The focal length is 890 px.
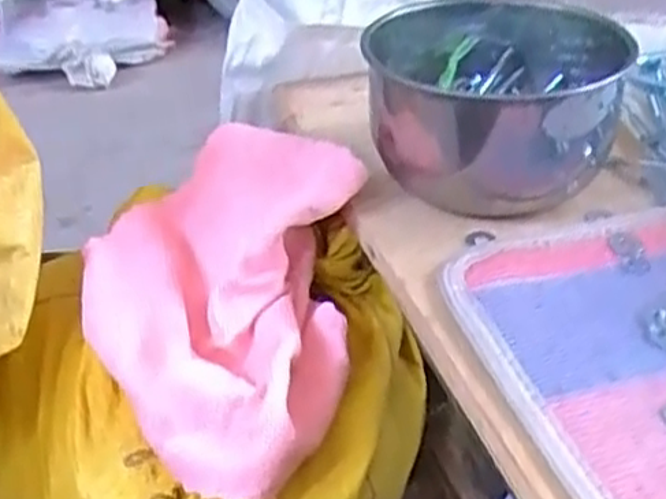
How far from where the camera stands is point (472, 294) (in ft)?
1.613

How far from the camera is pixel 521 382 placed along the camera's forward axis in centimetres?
42.8

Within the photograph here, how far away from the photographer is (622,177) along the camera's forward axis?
626 millimetres

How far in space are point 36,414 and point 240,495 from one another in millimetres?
148

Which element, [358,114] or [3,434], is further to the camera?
[358,114]

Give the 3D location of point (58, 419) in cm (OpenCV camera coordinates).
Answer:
(-16.2, 10.0, 53.2)

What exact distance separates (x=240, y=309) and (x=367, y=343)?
0.089 m

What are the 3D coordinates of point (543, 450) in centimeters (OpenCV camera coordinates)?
(9.4, 9.0, 39.6)

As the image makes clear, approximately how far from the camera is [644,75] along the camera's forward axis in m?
0.762

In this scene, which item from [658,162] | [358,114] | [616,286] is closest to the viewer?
[616,286]

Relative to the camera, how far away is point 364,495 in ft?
1.698

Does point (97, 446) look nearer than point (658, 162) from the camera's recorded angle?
Yes

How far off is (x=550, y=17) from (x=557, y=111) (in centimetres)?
16.1

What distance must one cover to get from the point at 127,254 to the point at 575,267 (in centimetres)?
30.0

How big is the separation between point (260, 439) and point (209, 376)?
0.044 m

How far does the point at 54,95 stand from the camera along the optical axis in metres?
2.060

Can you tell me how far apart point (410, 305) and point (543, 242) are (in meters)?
0.103

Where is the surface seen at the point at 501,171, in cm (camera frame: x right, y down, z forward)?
(10.8, -5.0, 57.1)

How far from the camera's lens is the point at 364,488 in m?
0.518

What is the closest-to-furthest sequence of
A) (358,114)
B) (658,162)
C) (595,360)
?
(595,360)
(658,162)
(358,114)

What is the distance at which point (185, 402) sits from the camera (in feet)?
1.589

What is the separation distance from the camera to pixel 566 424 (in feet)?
1.325

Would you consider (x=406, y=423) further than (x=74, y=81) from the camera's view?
No
